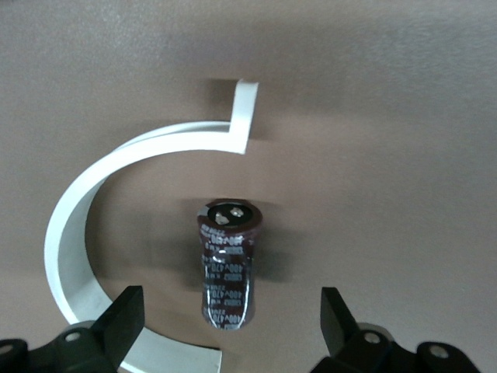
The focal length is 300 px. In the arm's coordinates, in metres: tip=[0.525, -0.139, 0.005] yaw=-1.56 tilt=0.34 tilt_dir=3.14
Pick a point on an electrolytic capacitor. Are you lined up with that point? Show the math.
Electrolytic capacitor: at (228, 264)
Spot straight below the gripper: (232, 303)
Error right in the picture ≈ 0.000 m
Error up in the picture ≈ 0.038 m
Picture right, in the arm's axes = (cos(yaw), sin(yaw)) = (cos(-1.56), sin(-1.56)) = (0.011, -1.000)
Picture up, in the arm's axes = (-sin(yaw), cos(yaw)) = (1.000, 0.011)
Move = error right × picture right + error up × picture up = 0.000 × (0.011, -1.000) + 0.038 × (1.000, 0.011) = (0.038, 0.000) m
New position = tip + move = (0.525, -0.139) + (0.038, 0.000) = (0.563, -0.139) m
Length of the move = √(0.038² + 0.000²) = 0.038 m
Lined up (within 0.02 m)? 0.038 ≥ 0.02, so no
